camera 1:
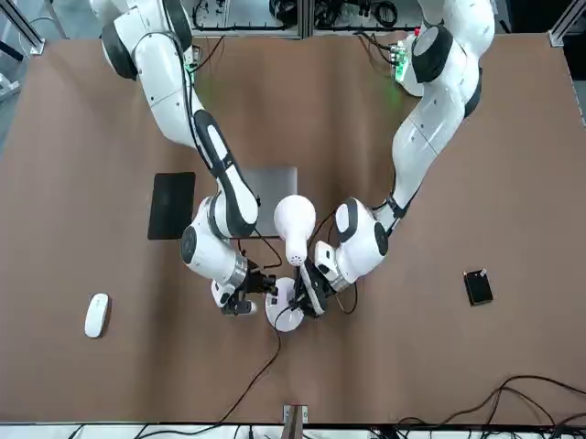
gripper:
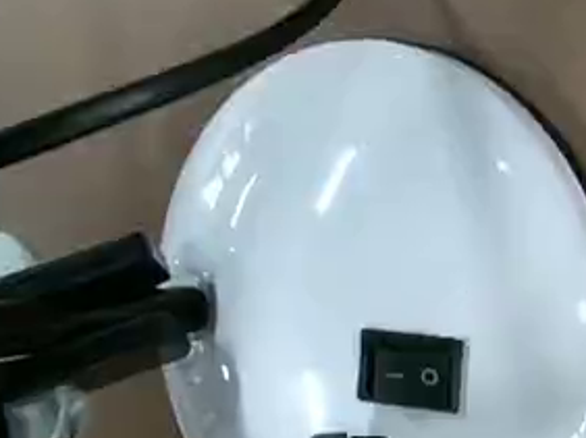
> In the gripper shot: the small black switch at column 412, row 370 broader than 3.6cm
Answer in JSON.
{"estimate": false}
